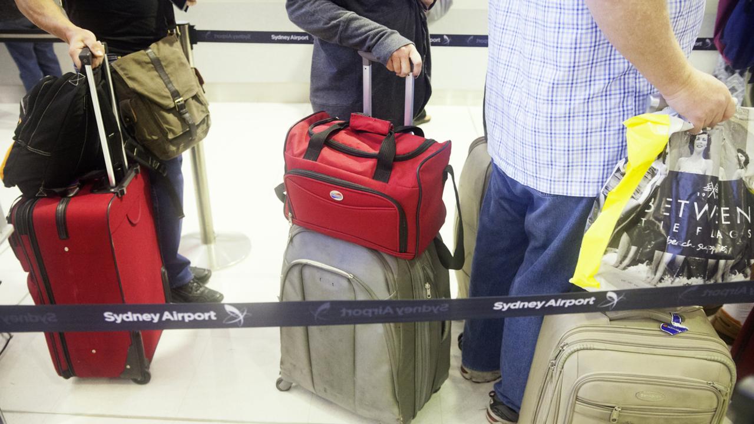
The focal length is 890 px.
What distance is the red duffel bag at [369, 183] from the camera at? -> approximately 231.7 centimetres
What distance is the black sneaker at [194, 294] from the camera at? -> approximately 308.1 centimetres
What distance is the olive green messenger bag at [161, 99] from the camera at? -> approximately 267.5 centimetres
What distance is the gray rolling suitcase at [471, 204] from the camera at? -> approximately 274.3 centimetres
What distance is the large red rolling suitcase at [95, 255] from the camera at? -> approximately 253.3 centimetres
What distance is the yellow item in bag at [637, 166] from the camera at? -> approximately 205.1 centimetres
